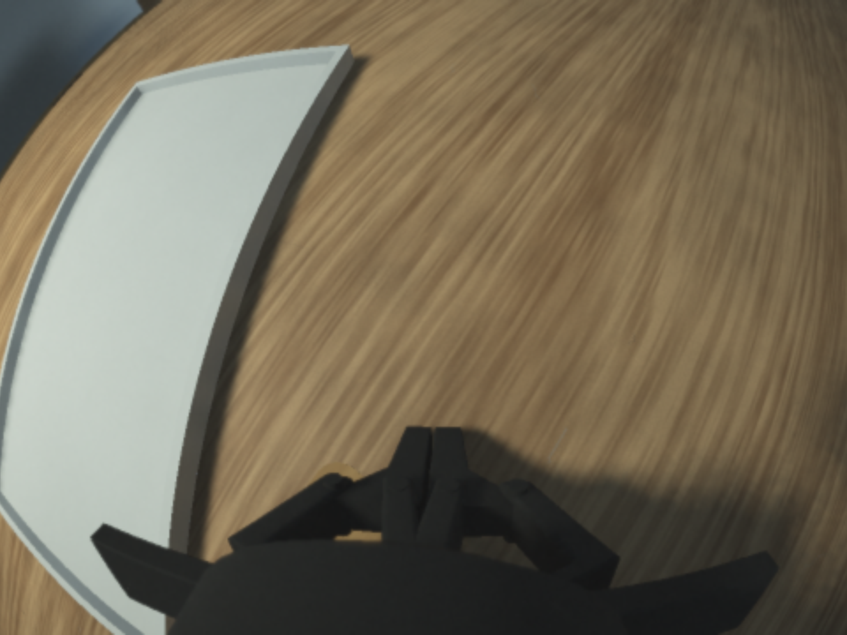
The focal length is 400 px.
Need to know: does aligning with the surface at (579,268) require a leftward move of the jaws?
No
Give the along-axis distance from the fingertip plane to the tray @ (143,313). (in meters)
0.028 meters
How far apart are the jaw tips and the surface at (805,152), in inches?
9.4 inches
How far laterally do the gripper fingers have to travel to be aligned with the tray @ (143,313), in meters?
Left: 0.128 meters
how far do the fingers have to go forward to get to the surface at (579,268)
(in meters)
0.032 meters
